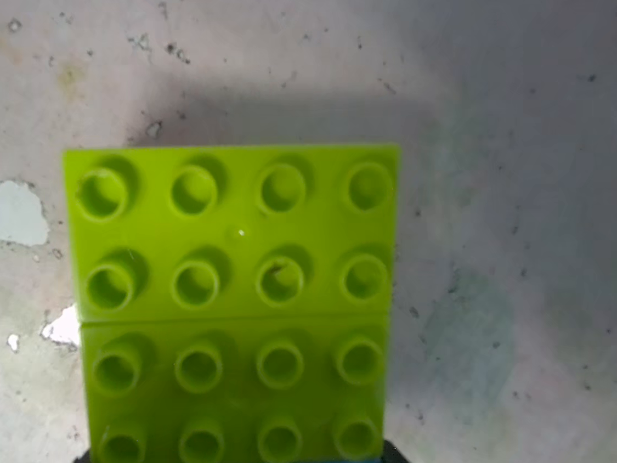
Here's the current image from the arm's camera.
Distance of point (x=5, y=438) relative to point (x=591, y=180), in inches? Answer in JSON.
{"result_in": 7.8}
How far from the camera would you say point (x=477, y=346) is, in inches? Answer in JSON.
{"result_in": 5.3}
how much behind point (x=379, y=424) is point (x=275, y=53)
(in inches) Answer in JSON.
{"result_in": 0.9}
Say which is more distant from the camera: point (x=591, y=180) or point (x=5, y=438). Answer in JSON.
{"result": "point (x=591, y=180)"}
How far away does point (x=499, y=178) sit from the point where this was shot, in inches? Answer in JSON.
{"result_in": 5.1}
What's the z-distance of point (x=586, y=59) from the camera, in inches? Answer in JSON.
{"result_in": 5.2}
